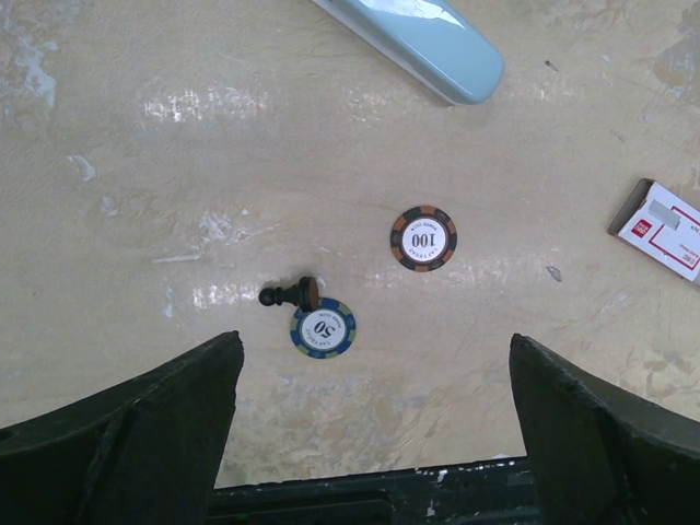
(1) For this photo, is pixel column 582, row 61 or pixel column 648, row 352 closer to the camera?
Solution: pixel column 582, row 61
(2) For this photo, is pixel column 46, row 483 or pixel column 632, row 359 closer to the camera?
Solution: pixel column 46, row 483
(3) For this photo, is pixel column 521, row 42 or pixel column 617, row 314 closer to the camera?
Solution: pixel column 521, row 42
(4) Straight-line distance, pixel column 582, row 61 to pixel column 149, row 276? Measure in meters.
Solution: 0.273 m
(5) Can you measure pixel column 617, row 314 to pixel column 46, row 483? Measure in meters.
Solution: 0.321 m
